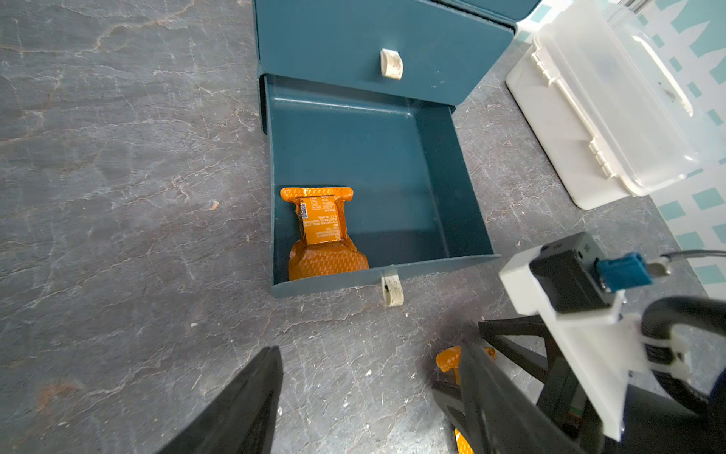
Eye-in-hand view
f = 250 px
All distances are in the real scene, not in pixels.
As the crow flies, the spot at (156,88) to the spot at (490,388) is 33.2 cm.
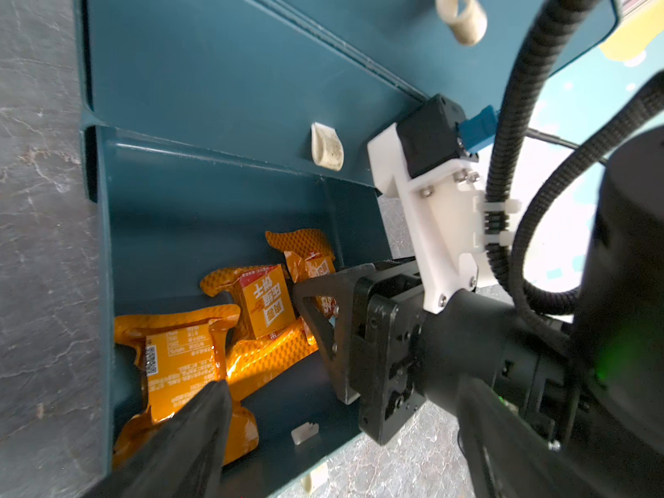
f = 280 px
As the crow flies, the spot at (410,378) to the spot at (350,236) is 14.2 cm.
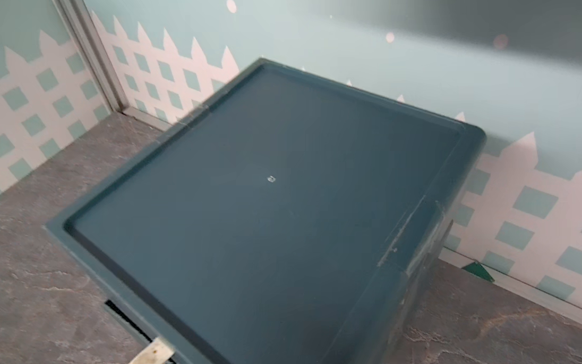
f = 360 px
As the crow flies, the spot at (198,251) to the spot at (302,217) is 5.9 cm.
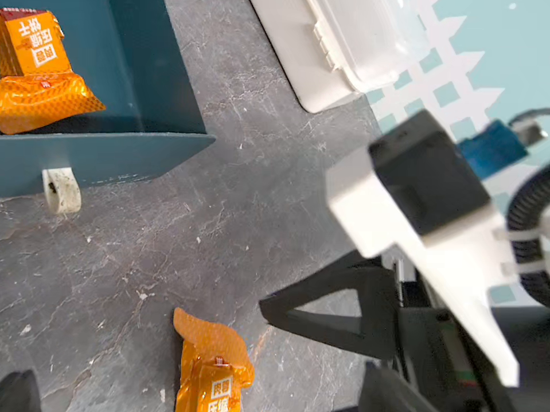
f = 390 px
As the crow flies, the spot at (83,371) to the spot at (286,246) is 21.2 cm.
